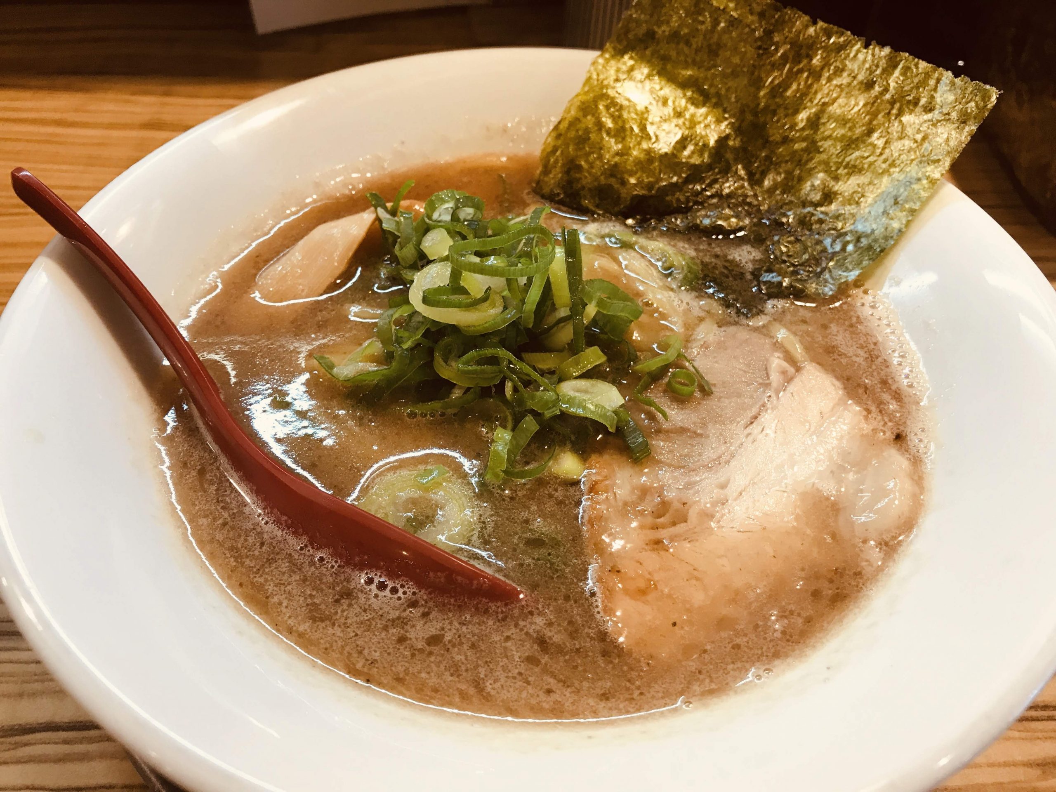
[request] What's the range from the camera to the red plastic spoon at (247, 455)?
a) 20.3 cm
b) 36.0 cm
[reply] a)
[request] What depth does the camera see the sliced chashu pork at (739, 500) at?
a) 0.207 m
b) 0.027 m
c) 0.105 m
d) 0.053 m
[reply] a)
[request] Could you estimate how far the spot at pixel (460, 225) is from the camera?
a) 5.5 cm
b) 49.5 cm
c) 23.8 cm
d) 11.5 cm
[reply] c)
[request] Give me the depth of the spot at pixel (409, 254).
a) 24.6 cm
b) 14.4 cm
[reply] a)
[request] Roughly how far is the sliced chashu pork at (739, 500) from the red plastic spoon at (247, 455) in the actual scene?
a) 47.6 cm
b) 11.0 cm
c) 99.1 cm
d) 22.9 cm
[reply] b)
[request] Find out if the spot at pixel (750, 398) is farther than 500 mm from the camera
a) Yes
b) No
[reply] b)
